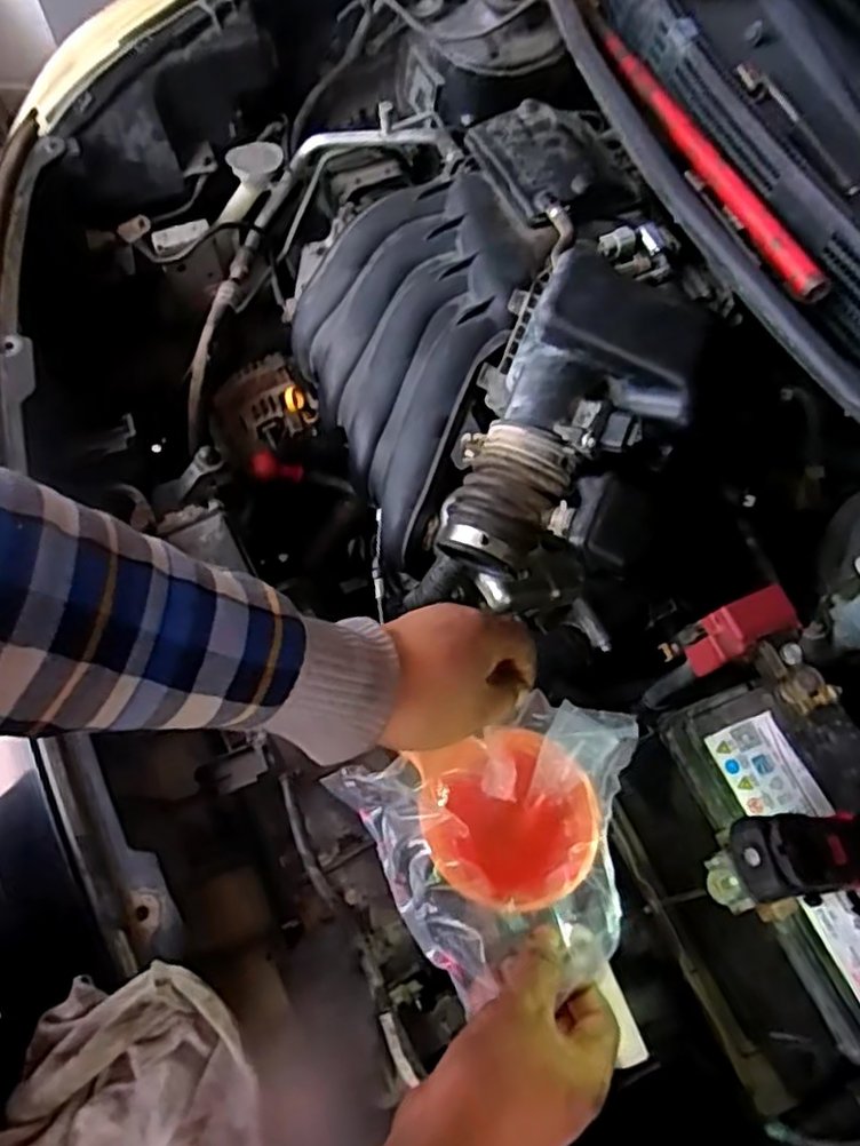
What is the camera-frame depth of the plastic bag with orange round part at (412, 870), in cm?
47.4
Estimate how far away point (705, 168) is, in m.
0.621
